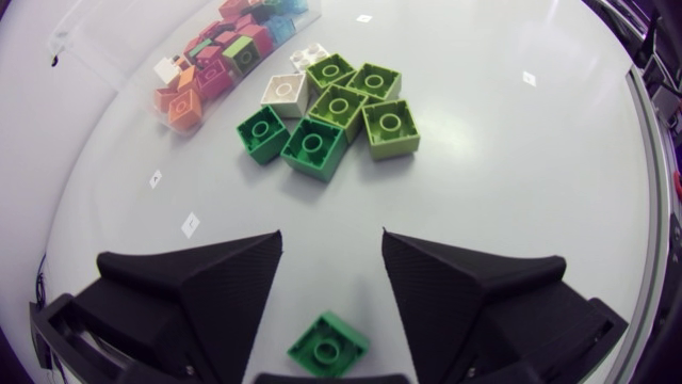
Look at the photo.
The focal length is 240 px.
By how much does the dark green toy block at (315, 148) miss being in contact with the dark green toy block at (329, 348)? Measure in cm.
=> 8 cm
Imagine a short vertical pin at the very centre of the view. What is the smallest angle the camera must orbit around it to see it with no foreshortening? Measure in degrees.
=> 68°
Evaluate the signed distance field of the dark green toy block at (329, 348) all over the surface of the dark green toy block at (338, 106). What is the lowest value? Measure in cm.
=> 11 cm
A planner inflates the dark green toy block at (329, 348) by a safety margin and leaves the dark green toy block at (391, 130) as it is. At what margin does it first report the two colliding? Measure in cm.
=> 9 cm
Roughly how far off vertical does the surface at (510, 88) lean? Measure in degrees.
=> 90°
